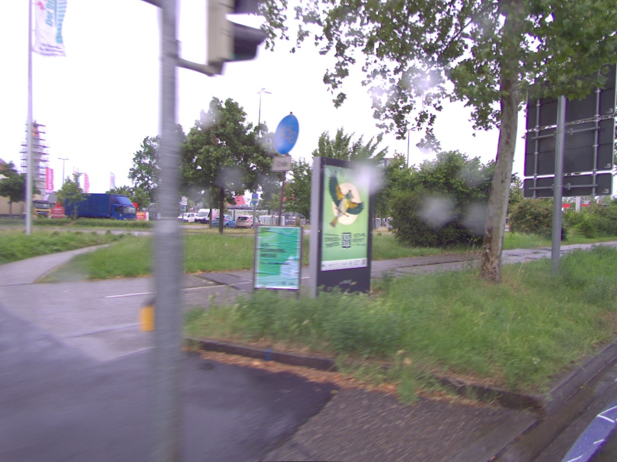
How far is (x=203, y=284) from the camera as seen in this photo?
25.7 ft

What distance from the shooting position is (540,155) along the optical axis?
32.8ft

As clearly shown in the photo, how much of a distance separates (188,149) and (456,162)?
1336cm

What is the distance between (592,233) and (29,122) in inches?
1631

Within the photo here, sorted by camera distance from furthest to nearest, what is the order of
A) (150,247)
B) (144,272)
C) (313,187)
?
(150,247) → (144,272) → (313,187)

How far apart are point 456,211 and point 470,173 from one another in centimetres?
202

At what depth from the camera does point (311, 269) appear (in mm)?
6414

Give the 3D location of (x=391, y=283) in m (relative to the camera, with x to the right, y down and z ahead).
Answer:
(1.51, 0.92, 6.96)

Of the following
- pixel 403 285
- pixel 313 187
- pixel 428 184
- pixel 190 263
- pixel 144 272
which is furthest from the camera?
pixel 428 184

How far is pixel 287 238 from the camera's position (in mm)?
5402

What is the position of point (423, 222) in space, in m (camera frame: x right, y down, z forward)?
(5.60, -0.41, 18.75)

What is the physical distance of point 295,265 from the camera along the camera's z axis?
5.39m

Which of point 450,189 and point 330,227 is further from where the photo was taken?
point 450,189

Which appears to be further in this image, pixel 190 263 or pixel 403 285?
pixel 190 263

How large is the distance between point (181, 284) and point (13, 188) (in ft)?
146

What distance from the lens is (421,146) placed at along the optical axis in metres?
11.2

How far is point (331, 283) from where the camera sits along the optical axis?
658 centimetres

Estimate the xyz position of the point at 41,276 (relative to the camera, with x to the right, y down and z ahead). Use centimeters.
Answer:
(-555, 91, 788)

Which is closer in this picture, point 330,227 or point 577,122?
point 330,227

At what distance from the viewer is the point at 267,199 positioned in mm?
21174

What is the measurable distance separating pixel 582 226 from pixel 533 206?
9.38m

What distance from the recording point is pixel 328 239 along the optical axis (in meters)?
6.46

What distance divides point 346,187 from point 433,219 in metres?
12.5
